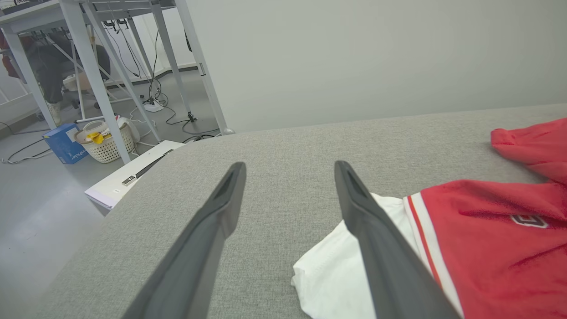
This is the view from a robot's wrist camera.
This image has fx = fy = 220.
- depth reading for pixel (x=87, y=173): 106.3 centimetres
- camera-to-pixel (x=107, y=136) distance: 105.1 centimetres
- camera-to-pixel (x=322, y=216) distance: 22.1 centimetres
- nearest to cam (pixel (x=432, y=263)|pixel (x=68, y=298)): pixel (x=432, y=263)
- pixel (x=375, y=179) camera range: 25.0 centimetres
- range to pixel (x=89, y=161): 115.5 centimetres
